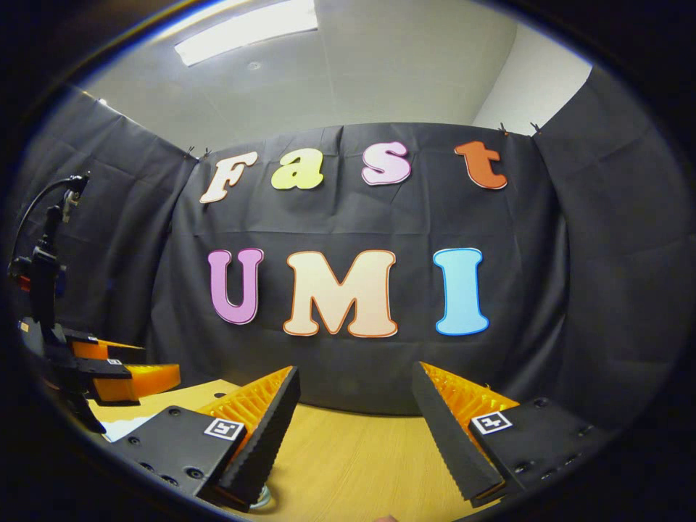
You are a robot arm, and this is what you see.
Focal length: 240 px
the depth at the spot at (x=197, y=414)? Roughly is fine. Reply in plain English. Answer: About 0.06 m.
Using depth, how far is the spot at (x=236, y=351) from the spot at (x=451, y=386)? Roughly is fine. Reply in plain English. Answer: approx 0.83 m
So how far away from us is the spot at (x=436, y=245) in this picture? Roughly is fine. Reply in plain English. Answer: Around 0.73 m.
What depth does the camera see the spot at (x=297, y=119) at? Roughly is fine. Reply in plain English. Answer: It's about 2.13 m away.
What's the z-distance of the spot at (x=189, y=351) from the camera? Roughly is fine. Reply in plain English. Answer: 0.76 m or so.
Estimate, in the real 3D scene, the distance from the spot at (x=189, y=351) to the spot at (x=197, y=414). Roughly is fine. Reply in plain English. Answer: Roughly 1.00 m in a straight line.
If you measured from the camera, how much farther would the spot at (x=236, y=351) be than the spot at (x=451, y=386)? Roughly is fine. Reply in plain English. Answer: Looks like 0.63 m.
